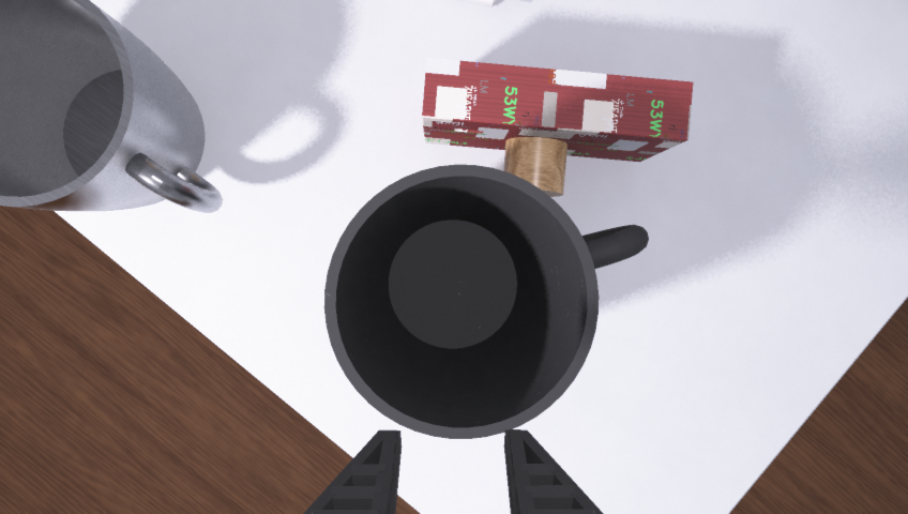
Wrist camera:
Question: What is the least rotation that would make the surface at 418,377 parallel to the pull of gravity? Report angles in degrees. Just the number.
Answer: 4

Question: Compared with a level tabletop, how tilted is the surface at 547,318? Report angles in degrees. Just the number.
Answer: 86

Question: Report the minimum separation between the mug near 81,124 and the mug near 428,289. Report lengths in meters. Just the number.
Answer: 0.068

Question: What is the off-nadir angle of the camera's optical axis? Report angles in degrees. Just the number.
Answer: 2

